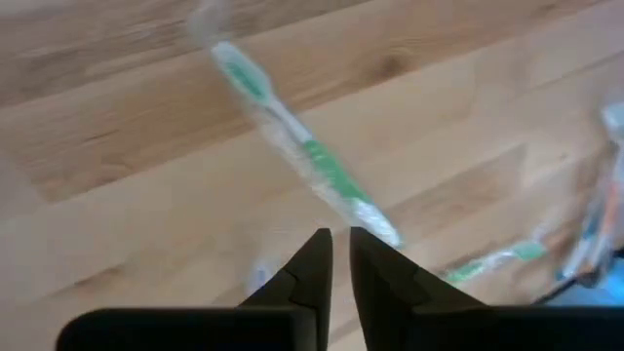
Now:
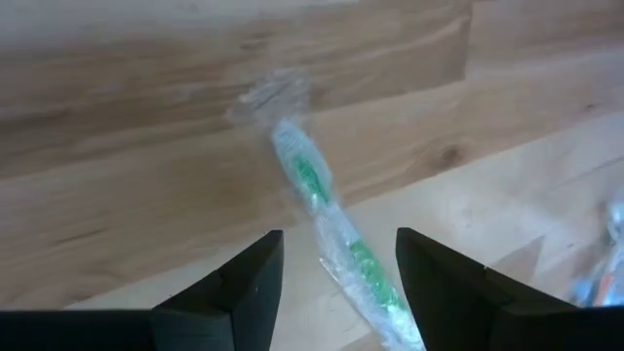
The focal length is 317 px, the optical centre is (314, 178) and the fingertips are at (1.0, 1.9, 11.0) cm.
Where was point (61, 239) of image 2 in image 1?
[87, 138]
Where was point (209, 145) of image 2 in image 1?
[172, 67]
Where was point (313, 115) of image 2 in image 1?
[248, 38]
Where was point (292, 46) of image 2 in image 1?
out of view
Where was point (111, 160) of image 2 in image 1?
[109, 81]
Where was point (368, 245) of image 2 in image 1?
[325, 147]
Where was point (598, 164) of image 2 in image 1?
[576, 68]
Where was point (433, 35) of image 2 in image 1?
out of view
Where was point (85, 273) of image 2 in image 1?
[106, 163]
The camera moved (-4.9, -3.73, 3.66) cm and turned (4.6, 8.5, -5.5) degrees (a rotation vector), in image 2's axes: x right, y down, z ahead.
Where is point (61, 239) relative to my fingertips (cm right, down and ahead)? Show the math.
Match in image 1: (87, 138)
Lens distortion: small
With the camera's turn undone = (87, 138) rotated by (-4.6, -8.5, 5.5) degrees = (14, 134)
Parallax in y = 134 - 239 = -105 px
Pixels from centre = 134 - 178 = -44 px
Depth = (focal length · move down - pixels from centre · move ahead) / parallax = (317 · (-3.73) - (-44) · 3.66) / (-105) = (-1182.41 - (-161.04)) / (-105) = -1021.37 / (-105) = 9.7 cm
Right of the camera = (x - centre x) · depth / focal length = (61 - 314) · 9.7 / 317 = -7.7 cm
Down from the camera = (y - centre y) · depth / focal length = (239 - 178) · 9.7 / 317 = 1.9 cm
Offset = (right, down, depth) - fingertips = (-7.7, 1.9, 9.7) - (1.0, 1.9, 11.0) = (-8.7, 0.0, -1.3) cm
Would closing now pinch that exact spot? no
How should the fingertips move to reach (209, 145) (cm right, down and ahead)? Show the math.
Match in image 1: (172, 67)
Lens distortion: small
With the camera's turn undone = (172, 67) rotated by (-4.6, -8.5, 5.5) degrees = (127, 71)
Parallax in x = 127 - 209 = -82 px
Pixels from centre = 127 - 314 = -187 px
Depth = (focal length · move right - pixels from centre · move ahead) / parallax = (317 · (-4.9) - (-187) · 3.66) / (-82) = (-1553.3 - (-684.42)) / (-82) = -868.88 / (-82) = 10.6 cm
Right of the camera = (x - centre x) · depth / focal length = (209 - 314) · 10.6 / 317 = -3.5 cm
Down from the camera = (y - centre y) · depth / focal length = (145 - 178) · 10.6 / 317 = -1.1 cm
Offset = (right, down, depth) - fingertips = (-3.5, -1.1, 10.6) - (1.0, 1.9, 11.0) = (-4.5, -3.0, -0.4) cm
Would closing now pinch that exact spot? no
